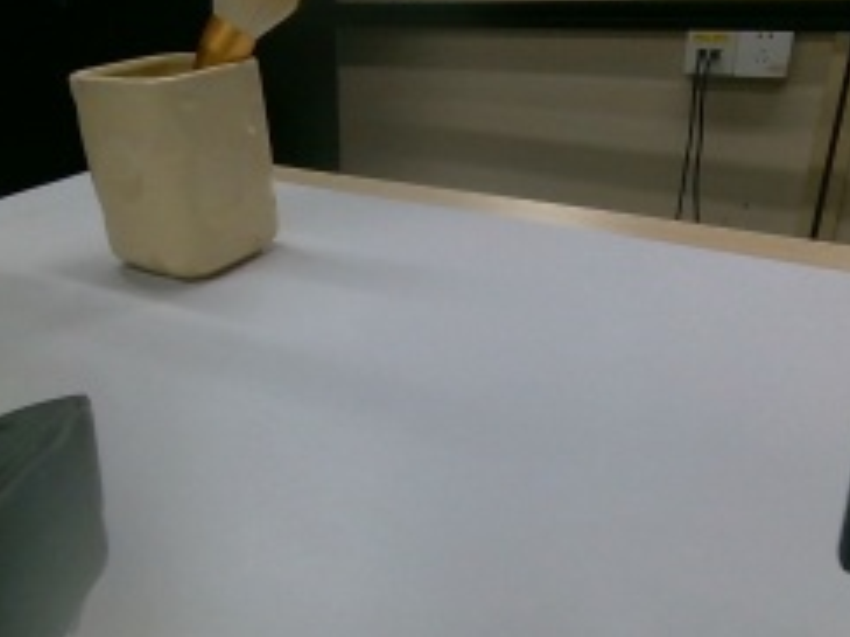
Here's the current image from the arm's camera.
- If the gold ferrule located at (x=225, y=47) were slid straight up to the top edge of the photo, would it still be in the left half?
A) no B) yes
- B)
- If the picture stays fixed, which way must the frame move to put the makeup brush located at (x=264, y=5) in the centre, left or right?
A) right B) left
- B)
